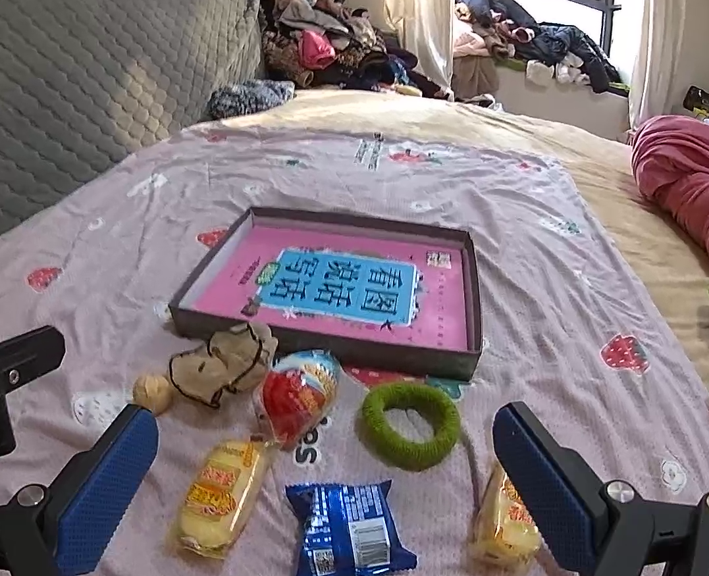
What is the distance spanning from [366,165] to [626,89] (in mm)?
2735

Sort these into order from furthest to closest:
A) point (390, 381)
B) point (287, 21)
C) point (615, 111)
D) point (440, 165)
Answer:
point (615, 111)
point (287, 21)
point (440, 165)
point (390, 381)

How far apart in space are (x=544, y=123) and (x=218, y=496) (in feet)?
5.45

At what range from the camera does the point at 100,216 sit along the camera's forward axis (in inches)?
22.25

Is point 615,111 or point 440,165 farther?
point 615,111

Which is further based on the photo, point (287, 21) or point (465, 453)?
point (287, 21)

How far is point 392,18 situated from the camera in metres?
2.16

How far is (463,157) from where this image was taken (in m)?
0.84

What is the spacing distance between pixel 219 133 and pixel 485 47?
2.18 m

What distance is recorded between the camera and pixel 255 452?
0.25 m

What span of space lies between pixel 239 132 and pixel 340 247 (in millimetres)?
587

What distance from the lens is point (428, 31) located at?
2.12 meters

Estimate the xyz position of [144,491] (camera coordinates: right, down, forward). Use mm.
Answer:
(-148, 147, 235)

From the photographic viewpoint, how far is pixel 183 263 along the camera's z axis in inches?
18.95

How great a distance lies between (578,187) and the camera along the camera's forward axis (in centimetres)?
78.7

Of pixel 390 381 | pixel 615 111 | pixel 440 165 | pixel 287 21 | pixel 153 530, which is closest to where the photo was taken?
pixel 153 530

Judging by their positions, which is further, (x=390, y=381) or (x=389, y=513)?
(x=390, y=381)

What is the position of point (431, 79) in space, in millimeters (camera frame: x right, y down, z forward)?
(483, -1258, 2196)

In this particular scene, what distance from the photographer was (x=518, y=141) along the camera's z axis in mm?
1099

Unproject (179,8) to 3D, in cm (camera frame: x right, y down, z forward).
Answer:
(-55.4, -91.7, 99.6)

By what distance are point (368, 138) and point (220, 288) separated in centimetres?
60.8

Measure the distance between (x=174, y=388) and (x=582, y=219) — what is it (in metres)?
0.68

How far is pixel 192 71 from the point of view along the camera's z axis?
1.10 m
